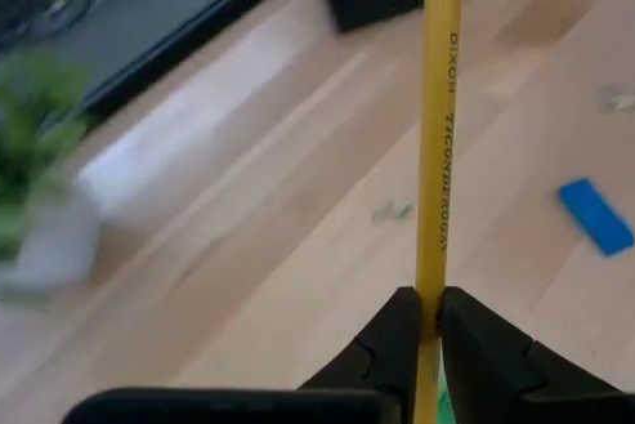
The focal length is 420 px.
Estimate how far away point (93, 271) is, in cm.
28.6
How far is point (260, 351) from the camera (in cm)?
24.3
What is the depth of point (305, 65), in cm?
37.1
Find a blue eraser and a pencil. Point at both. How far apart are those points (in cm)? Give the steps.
Blue eraser: at (597, 218), depth ~ 25.6 cm
Pencil: at (438, 155), depth ~ 9.2 cm
Offset across the image ~ 12.2 cm
Depth offset = 25.6 - 9.2 = 16.4 cm
Total distance = sqrt(offset across the image**2 + depth offset**2) = sqrt(12.2**2 + 16.4**2) = 20.4 cm
